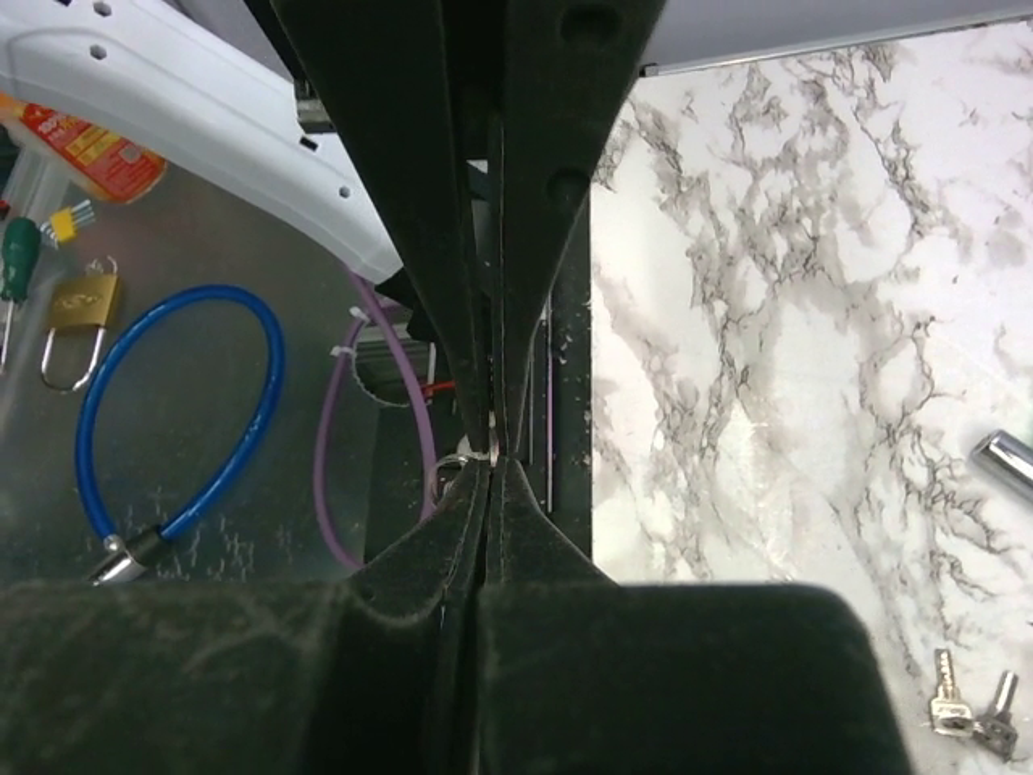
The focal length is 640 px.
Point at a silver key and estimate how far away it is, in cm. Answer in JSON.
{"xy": [948, 711], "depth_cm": 32.4}
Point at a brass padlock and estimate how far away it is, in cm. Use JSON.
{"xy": [84, 302], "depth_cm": 55.8}
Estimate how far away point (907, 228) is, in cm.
43.0
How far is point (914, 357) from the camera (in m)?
0.40
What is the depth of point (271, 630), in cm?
3.2
